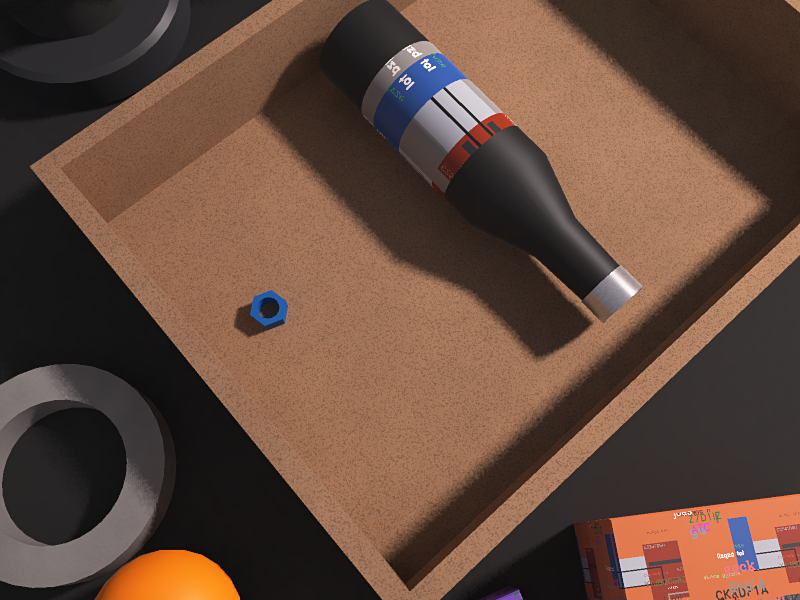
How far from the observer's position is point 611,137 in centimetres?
49.7

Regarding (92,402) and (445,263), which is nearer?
(92,402)

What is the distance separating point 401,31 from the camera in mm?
450

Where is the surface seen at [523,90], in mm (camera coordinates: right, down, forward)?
(82, -139, 506)

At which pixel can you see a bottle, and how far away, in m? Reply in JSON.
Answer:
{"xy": [467, 149], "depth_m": 0.427}

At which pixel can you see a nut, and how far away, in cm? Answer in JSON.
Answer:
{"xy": [263, 301], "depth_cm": 45.2}

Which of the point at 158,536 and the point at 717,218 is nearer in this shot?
the point at 158,536

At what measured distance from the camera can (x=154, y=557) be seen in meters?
0.368

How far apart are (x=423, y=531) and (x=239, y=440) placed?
0.115m

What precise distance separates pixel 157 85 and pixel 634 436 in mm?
332

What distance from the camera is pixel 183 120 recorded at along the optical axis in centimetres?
44.5

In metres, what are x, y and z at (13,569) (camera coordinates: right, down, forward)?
(-0.196, 0.137, 0.389)

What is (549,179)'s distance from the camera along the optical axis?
43.0cm

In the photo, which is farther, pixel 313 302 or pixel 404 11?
pixel 404 11

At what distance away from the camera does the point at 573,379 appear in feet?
1.467

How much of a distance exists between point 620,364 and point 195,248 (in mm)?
264

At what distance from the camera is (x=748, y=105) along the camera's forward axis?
50.6 centimetres

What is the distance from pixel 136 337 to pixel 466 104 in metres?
0.235

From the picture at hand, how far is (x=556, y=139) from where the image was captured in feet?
1.625
